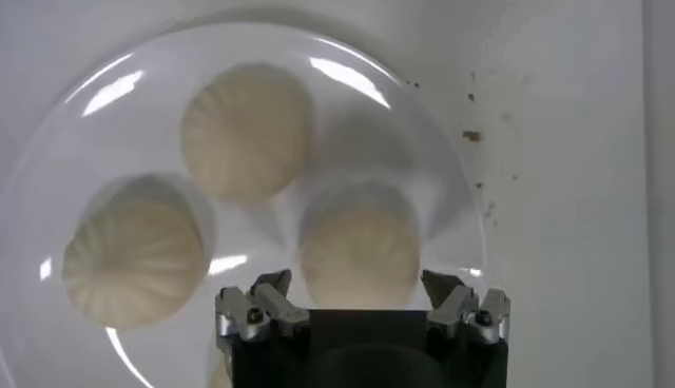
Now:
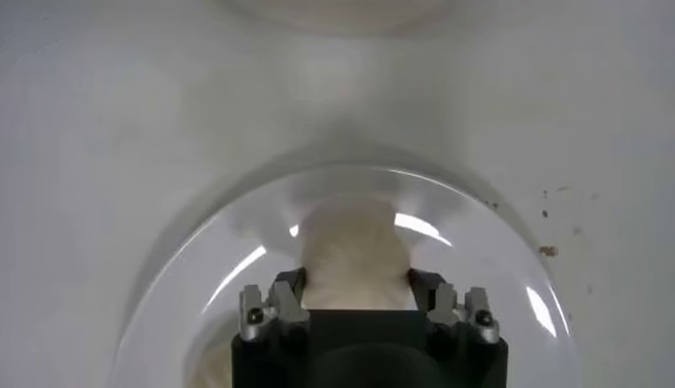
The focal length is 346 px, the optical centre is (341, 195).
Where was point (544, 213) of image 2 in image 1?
[470, 96]
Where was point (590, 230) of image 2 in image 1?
[520, 117]
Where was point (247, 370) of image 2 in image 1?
on the gripper
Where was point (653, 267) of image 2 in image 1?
[586, 159]
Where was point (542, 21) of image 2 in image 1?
out of view
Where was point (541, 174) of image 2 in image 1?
[469, 53]
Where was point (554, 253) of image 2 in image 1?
[478, 138]
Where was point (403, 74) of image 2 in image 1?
out of view
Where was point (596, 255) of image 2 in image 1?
[525, 144]
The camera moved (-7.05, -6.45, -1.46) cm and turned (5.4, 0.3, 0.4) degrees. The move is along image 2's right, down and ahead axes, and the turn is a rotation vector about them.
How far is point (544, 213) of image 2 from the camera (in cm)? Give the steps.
Match in image 1: (470, 96)
Lens distortion: small
Corrected for the turn = (470, 96) rotated by (-5.4, -0.3, -0.4) degrees = (465, 130)
Parallax in y = 130 - 213 = -83 px
Pixels from centre = 130 - 195 = -65 px
Depth = (focal length * move down - pixels from centre * move ahead) / parallax = (346 * (-6.45) - (-65) * (-1.46)) / (-83) = (-2231.7 - 94.9) / (-83) = -2326.6 / (-83) = 28.0 cm
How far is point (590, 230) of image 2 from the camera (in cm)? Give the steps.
Match in image 1: (520, 117)
Lens distortion: small
Corrected for the turn = (520, 117) rotated by (-5.4, -0.3, -0.4) degrees = (514, 150)
Parallax in y = 150 - 230 = -80 px
Pixels from centre = 150 - 195 = -45 px
Depth = (focal length * move down - pixels from centre * move ahead) / parallax = (346 * (-6.45) - (-45) * (-1.46)) / (-80) = (-2231.7 - 65.7) / (-80) = -2297.4 / (-80) = 28.7 cm
